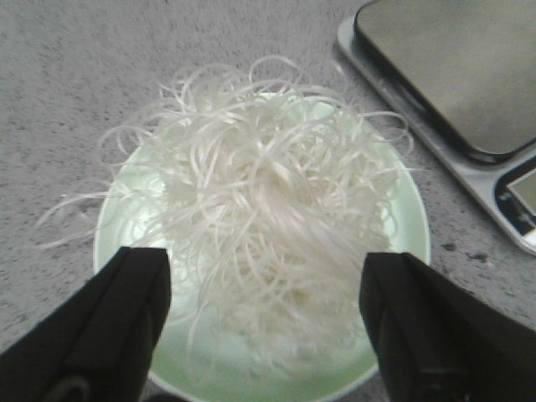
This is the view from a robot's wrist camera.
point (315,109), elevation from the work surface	2.2 centimeters
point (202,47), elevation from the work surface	0.0 centimeters
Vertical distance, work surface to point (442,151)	2.1 centimeters
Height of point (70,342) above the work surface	15.8 centimeters
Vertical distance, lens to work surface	23.4 centimeters
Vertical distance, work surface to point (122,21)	0.0 centimeters
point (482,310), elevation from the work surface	15.1 centimeters
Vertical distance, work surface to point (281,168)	8.3 centimeters
